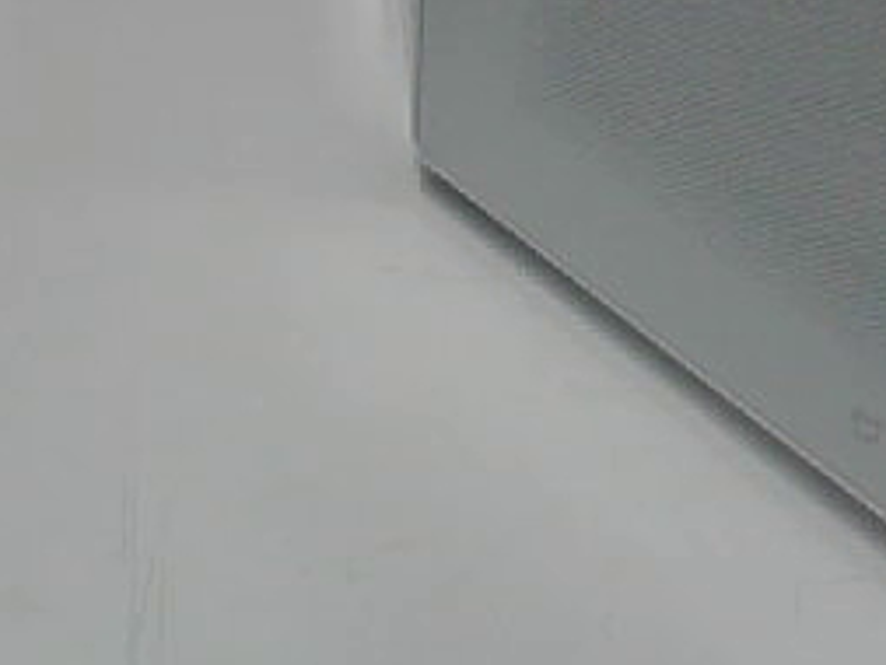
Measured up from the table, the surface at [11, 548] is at 0.0 in.
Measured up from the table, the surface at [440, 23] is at 2.5 in.
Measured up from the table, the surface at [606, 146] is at 2.5 in.
